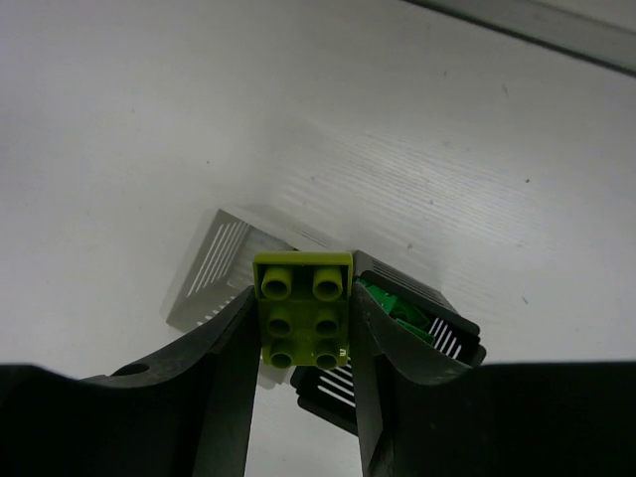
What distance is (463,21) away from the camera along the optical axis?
0.287m

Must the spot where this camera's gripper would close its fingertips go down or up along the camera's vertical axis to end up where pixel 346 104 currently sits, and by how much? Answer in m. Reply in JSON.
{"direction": "up", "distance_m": 0.124}

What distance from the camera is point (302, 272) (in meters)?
0.132

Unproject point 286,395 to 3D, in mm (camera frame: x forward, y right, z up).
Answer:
(330, -28, -129)

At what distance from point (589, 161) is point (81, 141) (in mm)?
402

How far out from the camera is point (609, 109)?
0.925 ft

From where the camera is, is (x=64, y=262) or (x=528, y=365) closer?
(x=528, y=365)

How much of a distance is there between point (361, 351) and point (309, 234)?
21.6cm

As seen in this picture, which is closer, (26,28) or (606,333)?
(606,333)

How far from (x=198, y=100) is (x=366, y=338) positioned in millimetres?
279

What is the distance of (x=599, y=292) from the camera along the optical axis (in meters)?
0.295

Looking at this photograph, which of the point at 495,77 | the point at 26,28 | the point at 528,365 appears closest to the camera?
the point at 528,365

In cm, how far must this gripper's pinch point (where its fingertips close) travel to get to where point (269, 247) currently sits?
17.2

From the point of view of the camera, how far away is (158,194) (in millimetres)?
324

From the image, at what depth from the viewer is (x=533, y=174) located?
0.956ft

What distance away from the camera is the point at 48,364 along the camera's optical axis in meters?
0.351

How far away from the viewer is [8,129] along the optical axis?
1.090ft

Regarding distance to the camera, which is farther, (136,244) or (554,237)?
(136,244)

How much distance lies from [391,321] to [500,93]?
25.5cm

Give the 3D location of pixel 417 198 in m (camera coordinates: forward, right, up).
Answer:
(0.302, 0.075, 0.033)

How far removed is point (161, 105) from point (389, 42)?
0.610 feet

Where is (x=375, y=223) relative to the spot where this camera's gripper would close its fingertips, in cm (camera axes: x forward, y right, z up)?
(15.8, 4.8, 3.3)

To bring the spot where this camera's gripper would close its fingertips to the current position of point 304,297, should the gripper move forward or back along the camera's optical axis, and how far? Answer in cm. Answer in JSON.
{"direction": "back", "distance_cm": 1.9}

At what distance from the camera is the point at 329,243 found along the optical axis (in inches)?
12.30

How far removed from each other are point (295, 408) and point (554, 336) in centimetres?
21.5

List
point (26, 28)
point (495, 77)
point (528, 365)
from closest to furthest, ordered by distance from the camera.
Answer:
point (528, 365) → point (495, 77) → point (26, 28)

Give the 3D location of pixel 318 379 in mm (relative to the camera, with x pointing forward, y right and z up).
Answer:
(231, -1, -81)
